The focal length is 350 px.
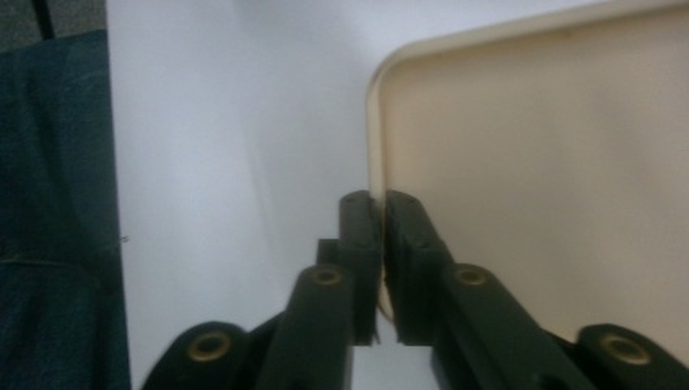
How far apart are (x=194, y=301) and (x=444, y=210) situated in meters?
0.121

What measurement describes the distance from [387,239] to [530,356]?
0.059m

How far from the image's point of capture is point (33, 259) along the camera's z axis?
0.204 m

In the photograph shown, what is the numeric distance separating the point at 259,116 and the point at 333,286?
6.14 inches

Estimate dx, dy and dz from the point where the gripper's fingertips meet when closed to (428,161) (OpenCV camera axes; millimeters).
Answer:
(27, -20, 38)

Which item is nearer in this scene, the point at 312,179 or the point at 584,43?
the point at 584,43

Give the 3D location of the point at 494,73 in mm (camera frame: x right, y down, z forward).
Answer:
(64, -51, 149)

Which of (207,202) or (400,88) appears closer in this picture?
(400,88)

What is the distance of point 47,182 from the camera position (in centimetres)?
22.6

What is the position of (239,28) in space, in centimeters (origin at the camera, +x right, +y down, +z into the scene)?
(-6.7, -10.6, 22.5)

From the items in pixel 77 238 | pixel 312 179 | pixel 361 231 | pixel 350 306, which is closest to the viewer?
pixel 350 306

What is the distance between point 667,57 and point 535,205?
0.079 metres

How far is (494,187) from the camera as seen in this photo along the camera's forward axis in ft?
0.473

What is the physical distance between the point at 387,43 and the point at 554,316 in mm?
190

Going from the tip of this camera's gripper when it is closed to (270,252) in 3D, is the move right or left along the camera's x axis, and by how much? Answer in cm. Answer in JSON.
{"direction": "left", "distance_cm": 4.6}

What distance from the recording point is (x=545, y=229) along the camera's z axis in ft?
0.457

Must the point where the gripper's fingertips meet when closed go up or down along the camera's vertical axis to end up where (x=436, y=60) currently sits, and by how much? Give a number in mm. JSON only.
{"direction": "up", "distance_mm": 65}

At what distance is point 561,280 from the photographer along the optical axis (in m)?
0.135

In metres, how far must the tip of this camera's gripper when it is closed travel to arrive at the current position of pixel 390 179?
0.043

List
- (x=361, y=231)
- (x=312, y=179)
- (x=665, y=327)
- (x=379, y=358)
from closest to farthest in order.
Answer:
1. (x=361, y=231)
2. (x=665, y=327)
3. (x=379, y=358)
4. (x=312, y=179)

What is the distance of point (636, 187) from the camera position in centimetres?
13.7

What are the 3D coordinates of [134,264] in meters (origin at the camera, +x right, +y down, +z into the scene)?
(-0.099, 0.033, 0.166)

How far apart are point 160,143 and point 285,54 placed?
3.67 inches

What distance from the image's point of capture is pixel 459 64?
6.02 inches

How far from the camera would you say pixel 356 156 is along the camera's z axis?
0.204 m

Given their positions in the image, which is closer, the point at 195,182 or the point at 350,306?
the point at 350,306

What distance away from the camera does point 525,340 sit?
0.053 m
